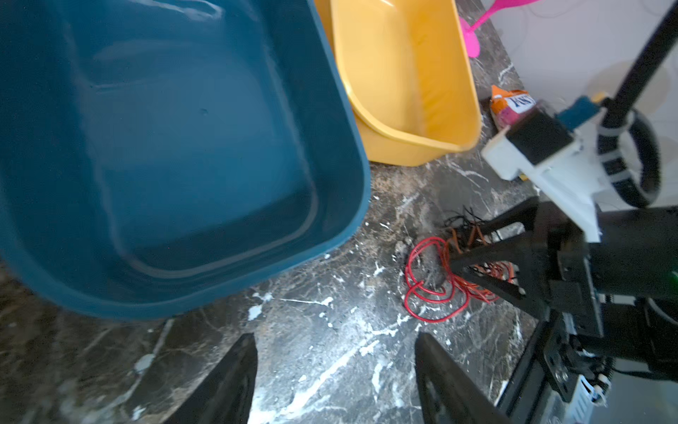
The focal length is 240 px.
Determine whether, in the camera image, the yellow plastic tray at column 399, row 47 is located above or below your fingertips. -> The yellow plastic tray at column 399, row 47 appears above the fingertips in the camera image.
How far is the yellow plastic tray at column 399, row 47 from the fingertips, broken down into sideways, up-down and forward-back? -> Roughly 8.5 cm to the right, 12.6 cm up and 29.5 cm forward.
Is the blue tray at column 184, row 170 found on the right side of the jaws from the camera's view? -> no
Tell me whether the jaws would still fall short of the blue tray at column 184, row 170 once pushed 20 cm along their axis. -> no
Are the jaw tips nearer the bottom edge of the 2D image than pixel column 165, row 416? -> No.
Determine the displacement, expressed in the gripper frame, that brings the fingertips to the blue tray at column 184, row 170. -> In the end effector's own frame, reaching the blue tray at column 184, row 170 takes a move of 10.2 cm to the left, 3.8 cm up and 9.8 cm forward.
